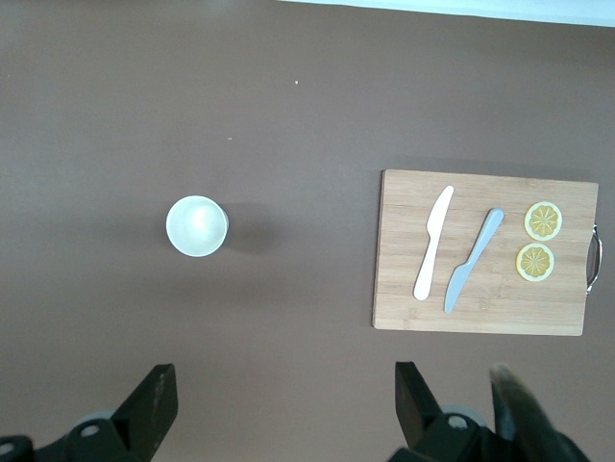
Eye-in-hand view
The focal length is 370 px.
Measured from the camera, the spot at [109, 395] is fifty-six centimetres away.
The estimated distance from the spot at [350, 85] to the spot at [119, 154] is thirty-five centimetres.
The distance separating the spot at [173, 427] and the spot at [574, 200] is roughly seventy centimetres.
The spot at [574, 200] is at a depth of fifty-six centimetres.
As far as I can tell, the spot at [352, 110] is fifty-four centimetres from the camera.
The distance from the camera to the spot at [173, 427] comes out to fifty-seven centimetres.
